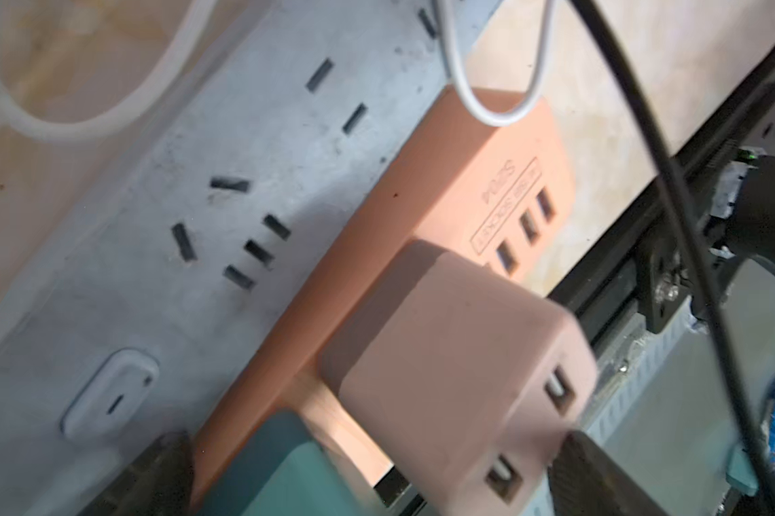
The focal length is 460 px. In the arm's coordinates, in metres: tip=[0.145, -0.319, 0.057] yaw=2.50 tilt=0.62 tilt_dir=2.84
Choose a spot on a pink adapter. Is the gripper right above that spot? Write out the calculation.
Pink adapter: pixel (453, 376)
Going straight down, the gripper lands at: (360, 465)
Error right in the picture ≈ 0.016 m
Error up in the picture ≈ 0.018 m
Picture right, in the arm's axes = (cos(yaw), sin(yaw)) = (cos(2.50), sin(2.50)) = (-0.801, 0.598)
Picture up, in the arm's axes = (-sin(yaw), cos(yaw)) = (-0.598, -0.801)
Move = error right · picture right + error up · picture up = 0.016 · (-0.801, 0.598) + 0.018 · (-0.598, -0.801) = (-0.024, -0.005) m
New position = tip + move = (0.145, -0.319) + (-0.024, -0.005) = (0.121, -0.324) m
Distance to move = √((-0.024)² + (-0.005)²) = 0.025 m
Lined up (within 0.02 m)? 0.025 ≥ 0.02, so no
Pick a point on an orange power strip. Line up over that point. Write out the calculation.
Orange power strip: pixel (475, 166)
Going straight down, the gripper lands at: (360, 465)
Error right in the picture ≈ 0.049 m
Error up in the picture ≈ 0.051 m
Picture right, in the arm's axes = (cos(yaw), sin(yaw)) = (cos(2.50), sin(2.50)) = (-0.801, 0.598)
Picture up, in the arm's axes = (-sin(yaw), cos(yaw)) = (-0.598, -0.801)
Move = error right · picture right + error up · picture up = 0.049 · (-0.801, 0.598) + 0.051 · (-0.598, -0.801) = (-0.070, -0.012) m
New position = tip + move = (0.145, -0.319) + (-0.070, -0.012) = (0.075, -0.331) m
Distance to move = √((-0.070)² + (-0.012)²) = 0.071 m
Lined up already (within 0.02 m)? 0.071 ≥ 0.02, so no
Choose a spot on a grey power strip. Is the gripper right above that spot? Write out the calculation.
Grey power strip: pixel (269, 150)
Going straight down, the gripper lands at: (360, 465)
Error right in the picture ≈ -0.007 m
Error up in the picture ≈ 0.060 m
Picture right, in the arm's axes = (cos(yaw), sin(yaw)) = (cos(2.50), sin(2.50)) = (-0.801, 0.598)
Picture up, in the arm's axes = (-sin(yaw), cos(yaw)) = (-0.598, -0.801)
Move = error right · picture right + error up · picture up = -0.007 · (-0.801, 0.598) + 0.060 · (-0.598, -0.801) = (-0.030, -0.052) m
New position = tip + move = (0.145, -0.319) + (-0.030, -0.052) = (0.115, -0.371) m
Distance to move = √((-0.030)² + (-0.052)²) = 0.060 m
Lined up (within 0.02 m)? 0.060 ≥ 0.02, so no
